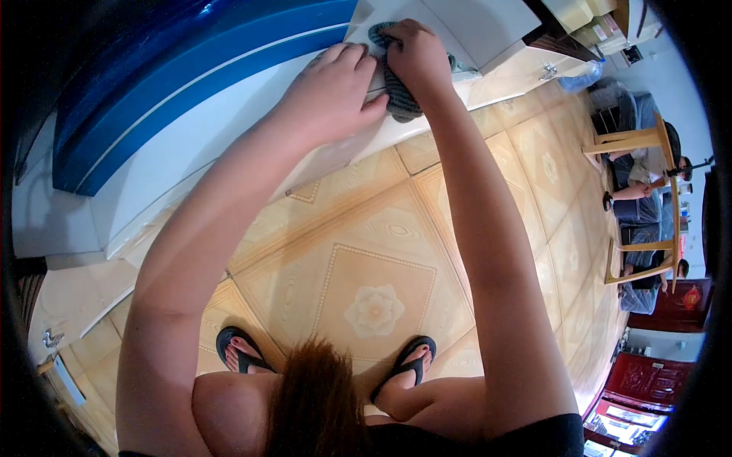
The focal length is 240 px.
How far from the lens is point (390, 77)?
233 millimetres

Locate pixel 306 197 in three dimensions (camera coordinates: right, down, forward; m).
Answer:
(-0.123, -0.063, 0.502)

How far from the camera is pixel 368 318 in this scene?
1.753 feet

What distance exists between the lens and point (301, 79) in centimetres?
19.0

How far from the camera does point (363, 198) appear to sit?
1.768 ft

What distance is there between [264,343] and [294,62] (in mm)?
533

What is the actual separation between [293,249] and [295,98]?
1.173 ft

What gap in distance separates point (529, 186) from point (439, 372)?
715 mm

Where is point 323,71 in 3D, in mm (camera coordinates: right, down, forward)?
(-38, -150, 189)

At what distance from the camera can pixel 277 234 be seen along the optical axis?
1.559 feet

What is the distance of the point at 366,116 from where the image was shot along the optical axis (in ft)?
0.702

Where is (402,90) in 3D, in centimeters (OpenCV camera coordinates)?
(4.6, -15.6, 23.4)

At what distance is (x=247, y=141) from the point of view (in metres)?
0.173

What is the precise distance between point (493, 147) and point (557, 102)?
0.785 m

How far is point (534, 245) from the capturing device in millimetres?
701

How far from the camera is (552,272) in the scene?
705 mm

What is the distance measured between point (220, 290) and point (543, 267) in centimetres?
104.1
